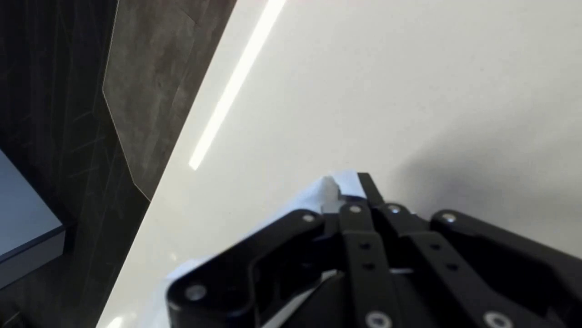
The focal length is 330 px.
- what is distance between pixel (169, 179) and pixel (381, 128)
Report lengths in cm. A rough figure will do.
- Around 23 cm.
- Is pixel (17, 24) nearer the camera than pixel (555, 127), or is it the reverse?
- Pixel (555, 127).
- From the camera's point of view, is pixel (67, 95) or pixel (15, 138) farther away?
- Pixel (15, 138).
- Nearer to camera: pixel (237, 167), or pixel (381, 128)?
- Pixel (381, 128).
- Pixel (169, 179) — depth, in cm? A rough figure will do.
- Around 33 cm.
